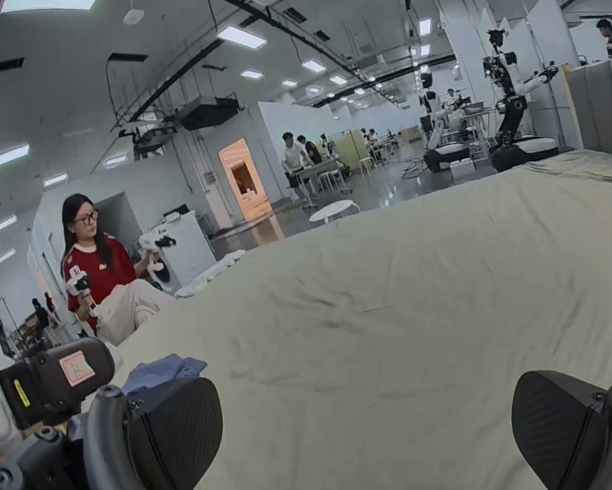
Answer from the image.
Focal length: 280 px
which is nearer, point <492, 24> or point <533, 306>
Point <533, 306>
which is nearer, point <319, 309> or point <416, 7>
Point <319, 309>
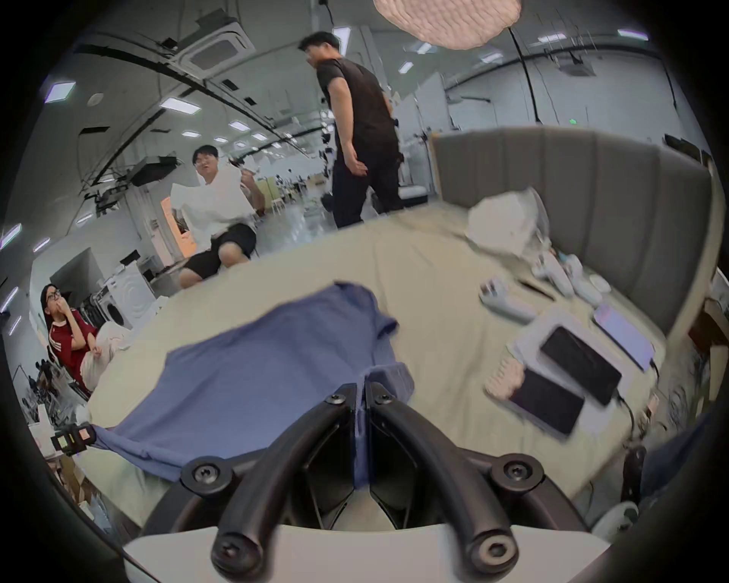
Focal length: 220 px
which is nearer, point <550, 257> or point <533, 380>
Point <533, 380>
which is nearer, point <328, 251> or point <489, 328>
Point <489, 328>
